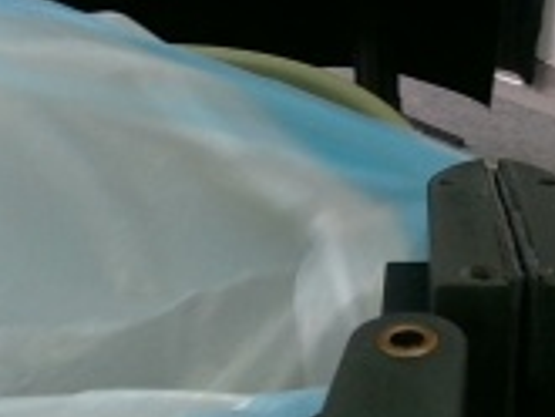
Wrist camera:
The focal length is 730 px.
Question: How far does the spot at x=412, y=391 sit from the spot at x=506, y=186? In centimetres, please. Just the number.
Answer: 5.2

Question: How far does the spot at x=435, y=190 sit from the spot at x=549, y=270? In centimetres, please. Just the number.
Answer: 2.9

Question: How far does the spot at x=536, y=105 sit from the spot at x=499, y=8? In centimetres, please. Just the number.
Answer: 54.8

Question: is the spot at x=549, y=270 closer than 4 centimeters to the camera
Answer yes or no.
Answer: No

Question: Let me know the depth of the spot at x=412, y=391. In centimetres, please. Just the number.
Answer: 6.2

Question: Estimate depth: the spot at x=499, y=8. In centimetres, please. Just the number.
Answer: 144.2

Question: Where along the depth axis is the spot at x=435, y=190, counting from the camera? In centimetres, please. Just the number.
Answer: 10.3

